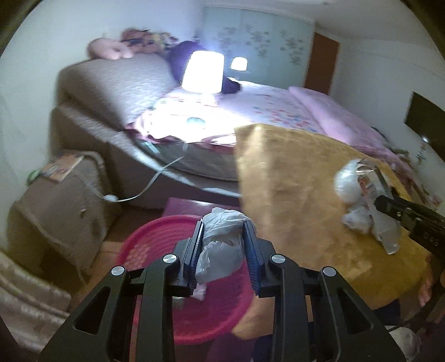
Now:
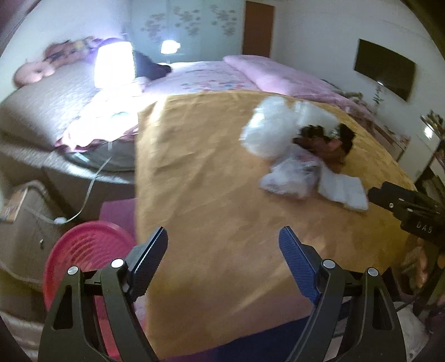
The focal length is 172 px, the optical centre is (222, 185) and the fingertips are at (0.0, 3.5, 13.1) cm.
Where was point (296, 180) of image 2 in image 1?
[363, 222]
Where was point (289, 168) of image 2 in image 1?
[361, 213]
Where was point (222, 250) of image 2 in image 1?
[321, 257]
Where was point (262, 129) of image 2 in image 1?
[348, 182]
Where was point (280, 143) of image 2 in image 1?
[356, 194]
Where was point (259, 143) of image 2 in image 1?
[344, 191]
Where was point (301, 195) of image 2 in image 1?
[363, 232]
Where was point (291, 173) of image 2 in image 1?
[361, 216]
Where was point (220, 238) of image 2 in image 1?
[320, 249]
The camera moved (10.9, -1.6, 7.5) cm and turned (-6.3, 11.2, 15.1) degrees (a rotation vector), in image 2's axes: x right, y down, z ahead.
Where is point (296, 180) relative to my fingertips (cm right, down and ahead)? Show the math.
Same point in image 1: (363, 222)
Lens distortion: too large to triangulate
Depth by eye ≈ 16.8 cm
Right of the camera ≈ 7.8 cm
Down from the camera ≈ -0.5 cm
From the fingertips = (right, down, depth) - fingertips = (7.8, -0.5, 16.8) - (0.0, 3.5, 13.1) = (7.8, -4.0, 3.7) cm
Between the fingers? no
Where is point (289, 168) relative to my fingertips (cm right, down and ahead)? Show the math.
Same point in image 1: (361, 213)
Lens distortion: too large to triangulate
Depth by eye ≈ 17.3 cm
Right of the camera ≈ 7.1 cm
Down from the camera ≈ -1.8 cm
From the fingertips = (right, down, depth) - fingertips = (7.1, -1.8, 17.3) - (0.0, 3.5, 13.1) = (7.1, -5.3, 4.2) cm
Between the fingers? no
